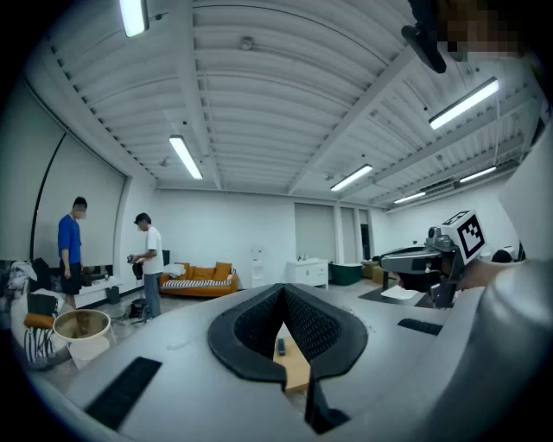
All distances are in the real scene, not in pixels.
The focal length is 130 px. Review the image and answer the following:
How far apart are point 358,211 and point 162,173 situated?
637.5 centimetres

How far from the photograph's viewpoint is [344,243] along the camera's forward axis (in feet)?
14.239

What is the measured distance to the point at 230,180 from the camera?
3.212 metres

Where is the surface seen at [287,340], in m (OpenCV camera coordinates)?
(0.052, 0.982, 0.844)

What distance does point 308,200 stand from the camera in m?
4.087

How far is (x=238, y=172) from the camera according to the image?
9.276 feet

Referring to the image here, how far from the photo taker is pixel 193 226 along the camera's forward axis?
119.05 inches

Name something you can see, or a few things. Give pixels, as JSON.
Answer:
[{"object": "wooden table", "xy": [295, 370]}]

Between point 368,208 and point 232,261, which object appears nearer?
point 232,261

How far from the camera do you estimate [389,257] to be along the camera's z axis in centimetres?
18.1

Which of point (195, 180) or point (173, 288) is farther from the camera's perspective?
point (195, 180)

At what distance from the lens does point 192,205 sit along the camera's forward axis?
3.112 meters

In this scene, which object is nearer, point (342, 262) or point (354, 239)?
point (342, 262)

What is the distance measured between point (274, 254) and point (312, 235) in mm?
1363

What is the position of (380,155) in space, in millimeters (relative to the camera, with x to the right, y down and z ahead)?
(2015, -1314, 2113)

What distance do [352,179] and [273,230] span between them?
7.622 feet

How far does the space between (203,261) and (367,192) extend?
5435 millimetres

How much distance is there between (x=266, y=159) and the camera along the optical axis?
2428mm
